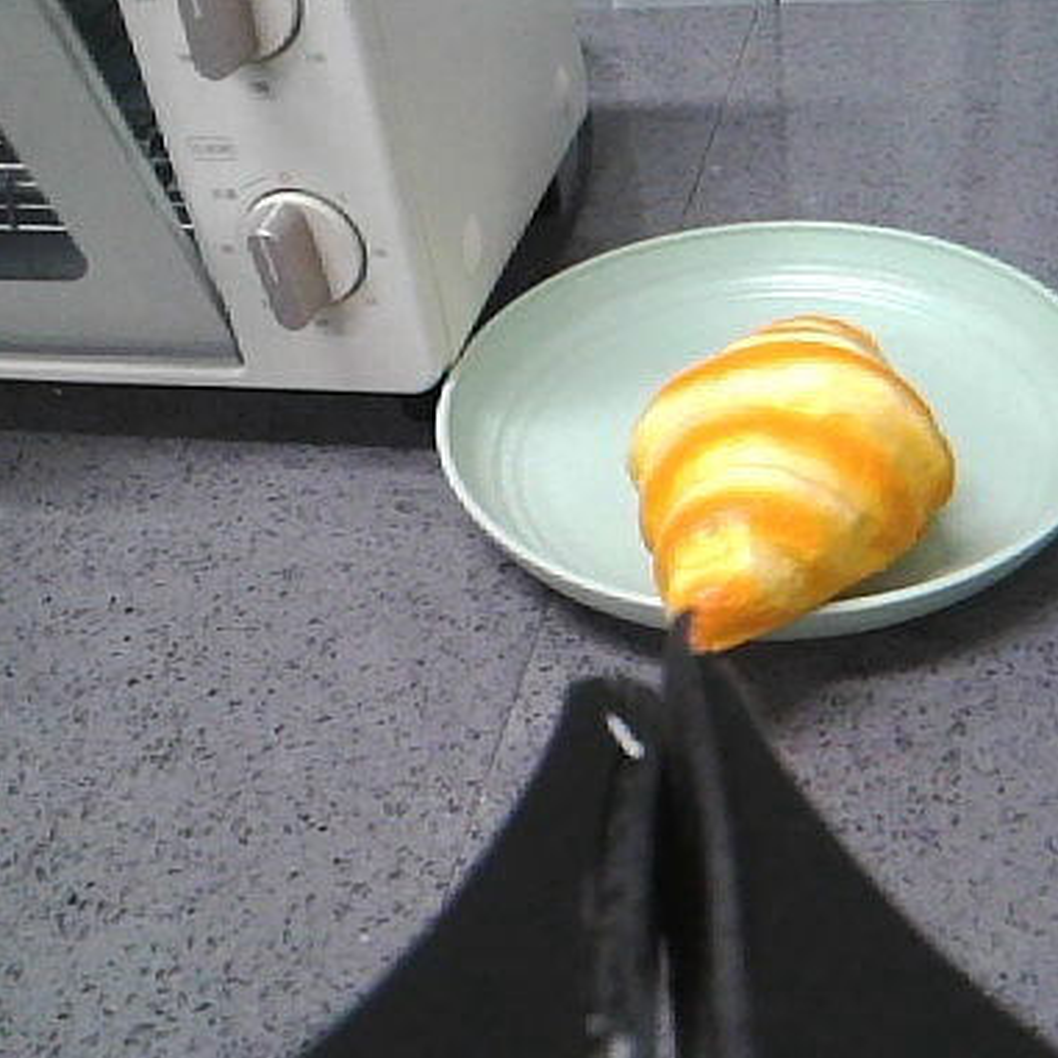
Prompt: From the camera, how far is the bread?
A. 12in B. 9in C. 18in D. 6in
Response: A

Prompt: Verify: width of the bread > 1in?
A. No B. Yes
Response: B

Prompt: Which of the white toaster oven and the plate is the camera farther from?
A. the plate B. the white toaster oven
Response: A

